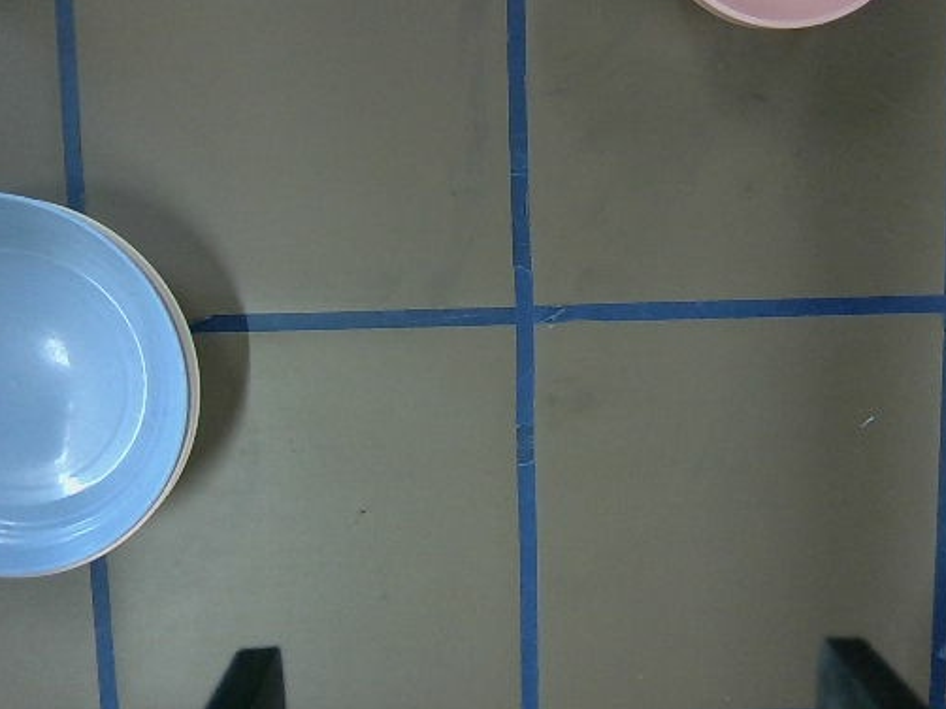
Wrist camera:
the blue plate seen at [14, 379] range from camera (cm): 48.9
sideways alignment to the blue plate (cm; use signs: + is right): -27.4
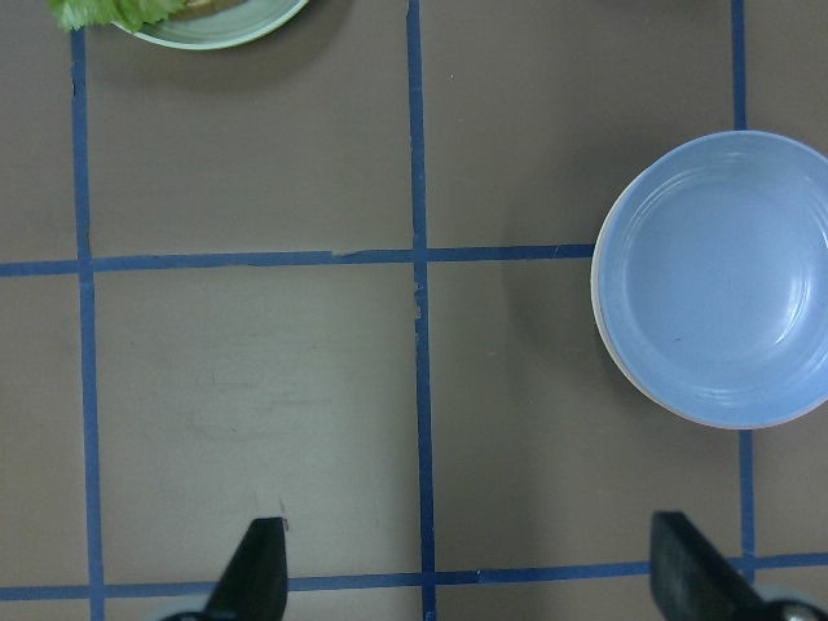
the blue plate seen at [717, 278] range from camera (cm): 44.4
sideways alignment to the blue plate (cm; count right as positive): 20.7
